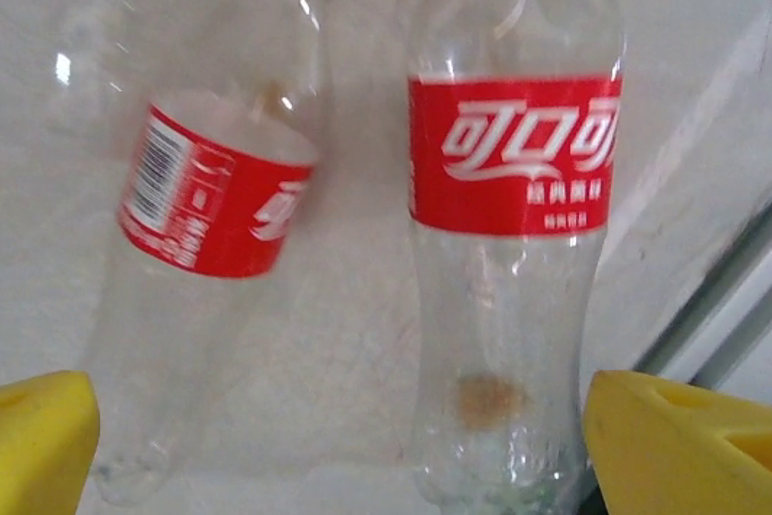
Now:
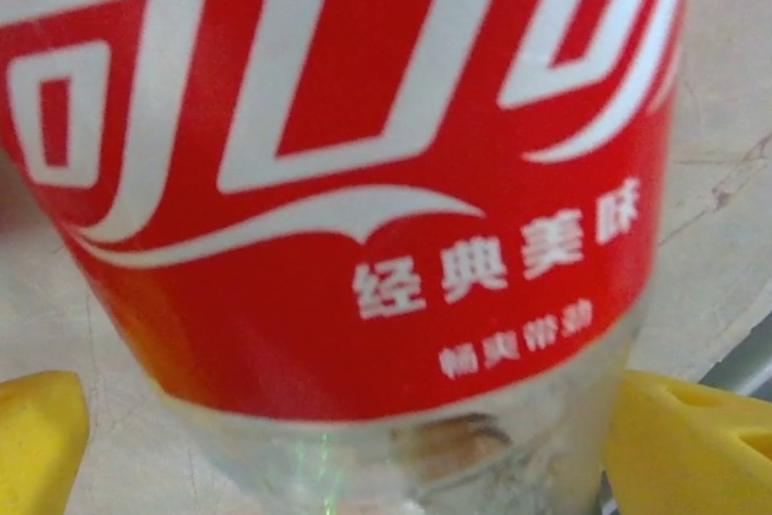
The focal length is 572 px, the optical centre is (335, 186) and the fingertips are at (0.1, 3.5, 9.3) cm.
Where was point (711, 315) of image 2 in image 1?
[638, 322]
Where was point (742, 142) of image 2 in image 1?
[651, 227]
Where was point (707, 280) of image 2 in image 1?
[638, 299]
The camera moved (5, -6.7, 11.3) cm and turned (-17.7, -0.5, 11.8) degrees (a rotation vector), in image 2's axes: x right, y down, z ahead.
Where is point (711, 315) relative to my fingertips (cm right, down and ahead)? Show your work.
Same point in image 1: (638, 322)
Lens distortion: small
Without the rotation = (638, 322) rotated by (17.7, 0.5, -11.8) degrees = (645, 79)
Disparity in y = 79 - 315 = -236 px
Pixels from centre = 79 - 186 = -107 px
Depth = (focal length * move down - pixels from centre * move ahead) / disparity = (572 * (-6.7) - (-107) * 11.3) / (-236) = (-3832.4 - (-1209.1)) / (-236) = -2623.3 / (-236) = 11.1 cm
Right of the camera = (x - centre x) * depth / focal length = (711 - 335) * 11.1 / 572 = 7.3 cm
Down from the camera = (y - centre y) * depth / focal length = (315 - 186) * 11.1 / 572 = 2.5 cm
From the fingertips = (right, down, depth) - fingertips = (7.3, 2.5, 11.1) - (0.1, 3.5, 9.3) = (7.2, -1.0, 1.8) cm
Would closing now pinch that exact spot? no
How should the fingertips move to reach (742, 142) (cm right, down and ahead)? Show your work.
Same point in image 1: (651, 227)
Lens distortion: small
Without the rotation = (651, 227) rotated by (17.7, 0.5, -11.8) degrees = (655, -22)
Disparity in y = -22 - 142 = -164 px
Pixels from centre = -22 - 186 = -208 px
Depth = (focal length * move down - pixels from centre * move ahead) / disparity = (572 * (-6.7) - (-208) * 11.3) / (-164) = (-3832.4 - (-2350.4)) / (-164) = -1482 / (-164) = 9.0 cm
Right of the camera = (x - centre x) * depth / focal length = (742 - 335) * 9.0 / 572 = 6.4 cm
Down from the camera = (y - centre y) * depth / focal length = (142 - 186) * 9.0 / 572 = -0.7 cm
From the fingertips = (right, down, depth) - fingertips = (6.4, -0.7, 9.0) - (0.1, 3.5, 9.3) = (6.3, -4.2, -0.3) cm
Would closing now pinch that exact spot? no
